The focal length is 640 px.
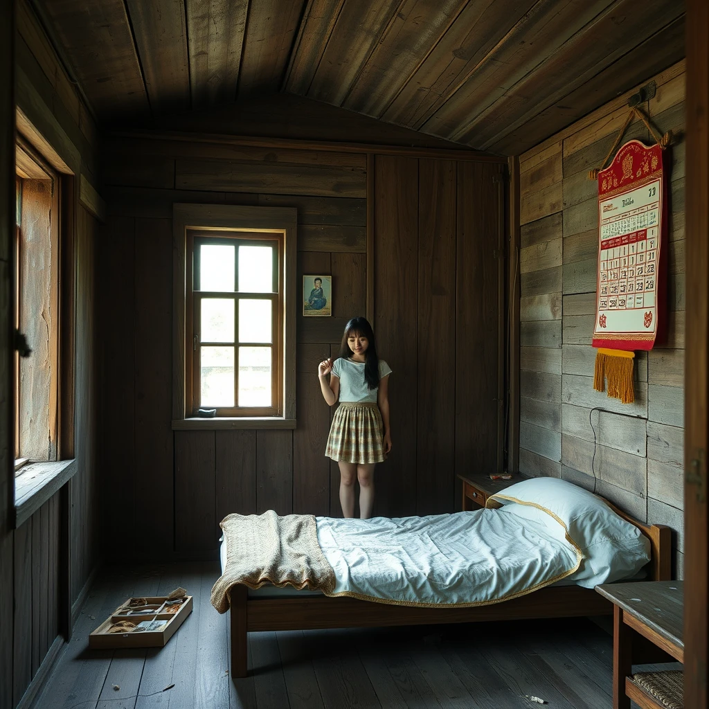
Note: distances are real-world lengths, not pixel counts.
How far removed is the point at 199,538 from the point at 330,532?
1.17 meters

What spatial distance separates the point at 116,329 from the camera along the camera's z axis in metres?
4.03

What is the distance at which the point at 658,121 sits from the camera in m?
2.95

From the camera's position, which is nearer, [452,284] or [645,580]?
[645,580]

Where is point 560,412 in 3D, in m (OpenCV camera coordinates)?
(1.23, 0.35, 3.83)

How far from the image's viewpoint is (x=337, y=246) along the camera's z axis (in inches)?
169

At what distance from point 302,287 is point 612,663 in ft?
8.97

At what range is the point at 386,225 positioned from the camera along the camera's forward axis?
4.34m

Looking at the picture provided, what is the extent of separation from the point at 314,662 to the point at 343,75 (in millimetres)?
3187

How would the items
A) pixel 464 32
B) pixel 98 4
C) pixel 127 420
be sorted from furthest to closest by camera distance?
pixel 127 420, pixel 464 32, pixel 98 4

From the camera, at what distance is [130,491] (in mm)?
4055

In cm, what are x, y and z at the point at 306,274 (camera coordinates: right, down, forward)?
(-32, -53, 425)

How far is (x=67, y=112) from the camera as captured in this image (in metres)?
3.00

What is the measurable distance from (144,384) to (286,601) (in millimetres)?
1904

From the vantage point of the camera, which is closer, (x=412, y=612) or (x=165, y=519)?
(x=412, y=612)

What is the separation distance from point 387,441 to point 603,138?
217 cm

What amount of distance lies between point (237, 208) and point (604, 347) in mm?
2378

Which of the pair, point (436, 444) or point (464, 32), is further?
point (436, 444)

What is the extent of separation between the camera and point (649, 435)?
2.98 metres

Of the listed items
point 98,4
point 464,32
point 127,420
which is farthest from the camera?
point 127,420

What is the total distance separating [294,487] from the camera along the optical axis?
426 centimetres

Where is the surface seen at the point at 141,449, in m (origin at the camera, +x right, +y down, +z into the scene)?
(-1.35, 0.60, 4.07)

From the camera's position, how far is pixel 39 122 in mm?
2422
